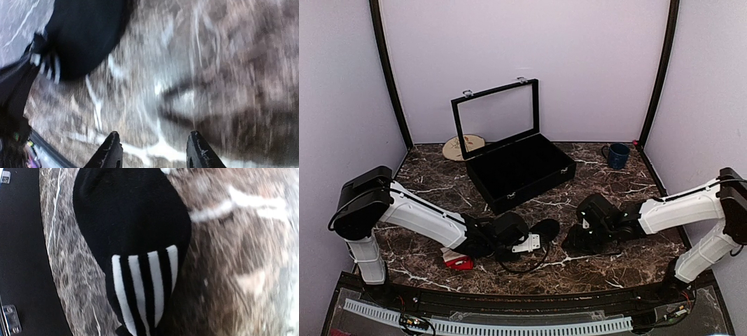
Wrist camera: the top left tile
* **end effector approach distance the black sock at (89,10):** 50 millimeters.
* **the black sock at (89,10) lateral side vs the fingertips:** Left.
